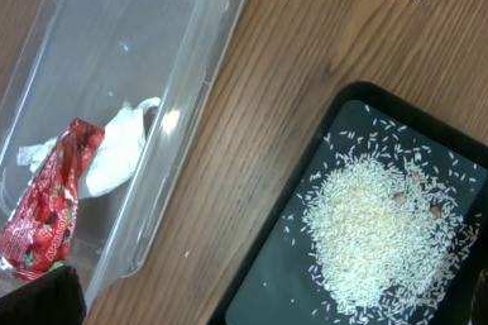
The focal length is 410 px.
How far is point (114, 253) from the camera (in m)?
0.311
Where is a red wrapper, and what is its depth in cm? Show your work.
Position in the image: (33, 240)
Edge pixels: (14, 274), (102, 129)
Apparent span = √((102 - 14)² + (274 - 129)²) = 170 px
Real span ≈ 13.1 cm
Distance from the camera = focal length · real span / apparent span = 410 · 13.1 / 170 = 31.6 cm
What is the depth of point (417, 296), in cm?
37.3
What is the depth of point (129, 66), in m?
0.398
